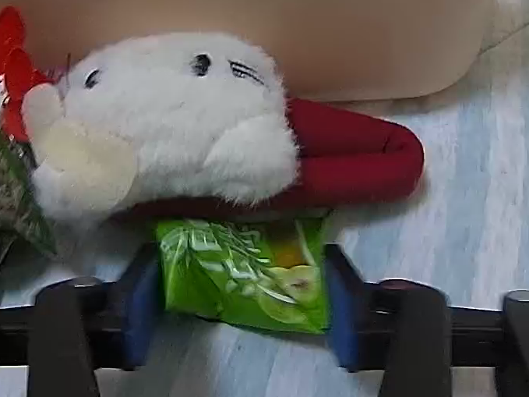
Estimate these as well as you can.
How far does the green snack packet at column 238, row 274 lie from the point of view of this shot? (Unit: cm)
It's 14.3 centimetres away.
Distance of the fluffy white plush at column 165, row 115 from the lens? (Unit: cm)
Estimated at 14.4 centimetres.
Estimate the physical length of the fluffy white plush at column 165, row 115 from the picture. (Unit: cm)
It comes to about 6.9 centimetres.
